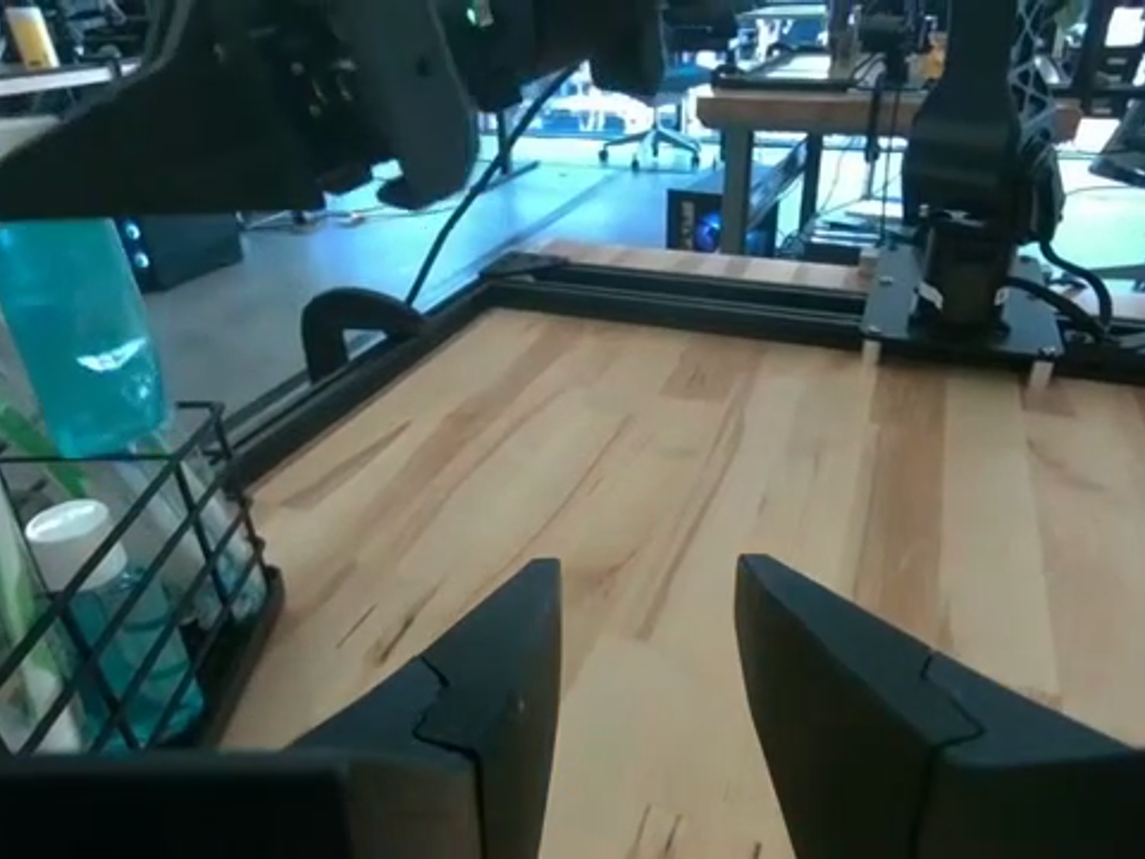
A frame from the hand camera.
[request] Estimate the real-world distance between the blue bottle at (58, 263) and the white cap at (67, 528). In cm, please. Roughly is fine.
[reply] about 8 cm
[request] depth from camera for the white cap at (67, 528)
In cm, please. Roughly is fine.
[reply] about 23 cm
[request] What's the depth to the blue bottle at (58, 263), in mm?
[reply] about 203 mm
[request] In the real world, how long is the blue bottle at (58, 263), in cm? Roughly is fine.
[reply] about 7 cm
